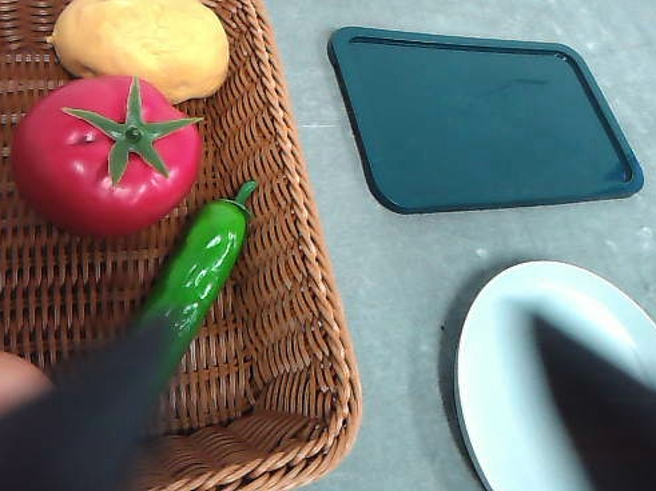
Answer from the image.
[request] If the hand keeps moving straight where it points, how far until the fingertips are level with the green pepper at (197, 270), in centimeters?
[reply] 15.7
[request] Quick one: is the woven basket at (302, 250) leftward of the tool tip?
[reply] Yes.
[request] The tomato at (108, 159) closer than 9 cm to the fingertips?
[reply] No.
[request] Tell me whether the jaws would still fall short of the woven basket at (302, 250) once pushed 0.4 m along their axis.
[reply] No.
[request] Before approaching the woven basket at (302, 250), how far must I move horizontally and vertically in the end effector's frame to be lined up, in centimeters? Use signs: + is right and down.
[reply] (-2.5, 7.3)
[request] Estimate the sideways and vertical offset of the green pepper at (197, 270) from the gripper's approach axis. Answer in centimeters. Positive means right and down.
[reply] (-7.6, 7.9)
